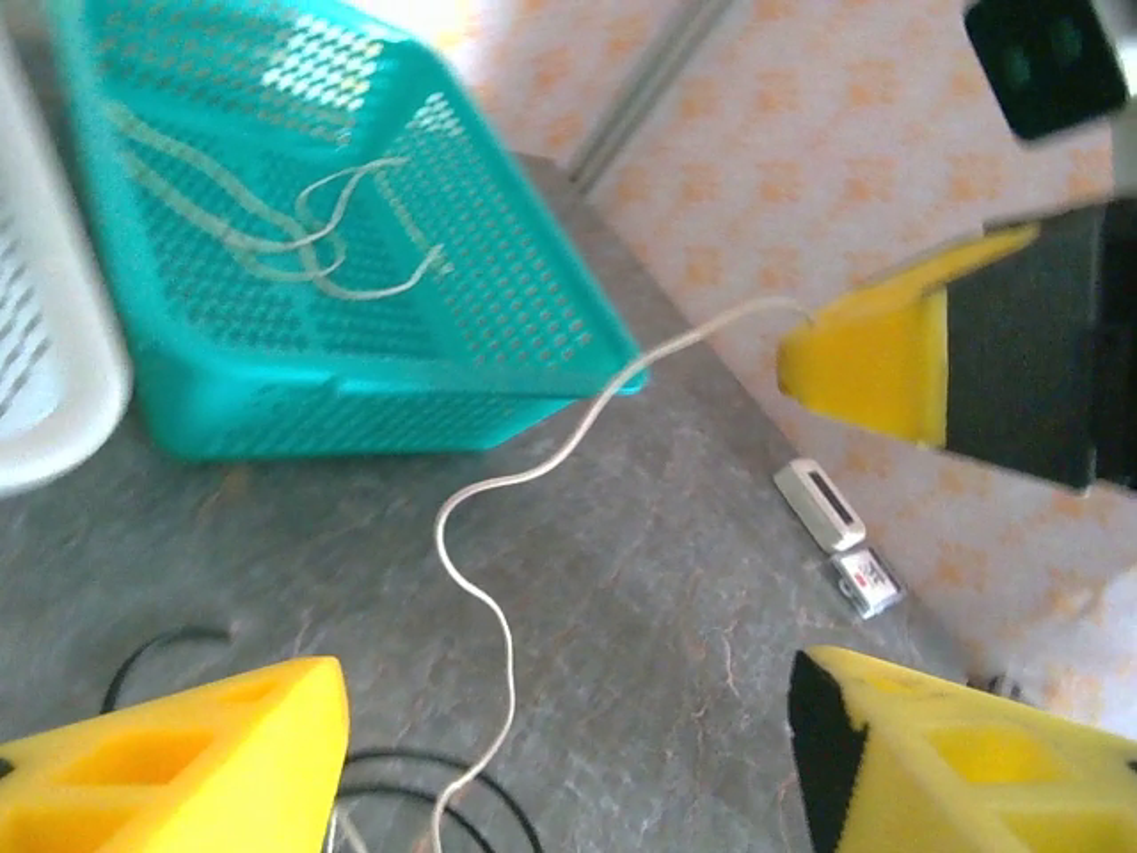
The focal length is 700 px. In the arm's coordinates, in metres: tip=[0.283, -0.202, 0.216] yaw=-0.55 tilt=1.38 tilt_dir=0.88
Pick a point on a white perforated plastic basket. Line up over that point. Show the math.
White perforated plastic basket: pixel (64, 377)
Spot straight below the gripper: below the image
Error right in the image ≈ -0.099 m
Error up in the image ≈ 0.104 m
Image right, in the arm's axes = (cos(yaw), sin(yaw)) = (cos(-0.55), sin(-0.55)) = (0.853, -0.523)
Image up, in the arm's axes = (-sin(yaw), cos(yaw)) = (0.523, 0.853)
Move = error right * image right + error up * image up = -0.099 * (0.853, -0.523) + 0.104 * (0.523, 0.853) = (-0.030, 0.140) m
New position = tip + move = (0.283, -0.202) + (-0.030, 0.140) = (0.253, -0.062) m
Length of the move = sqrt((-0.030)^2 + 0.140^2) = 0.143 m
Lined up already (within 0.02 m)? 0.143 >= 0.02, so no
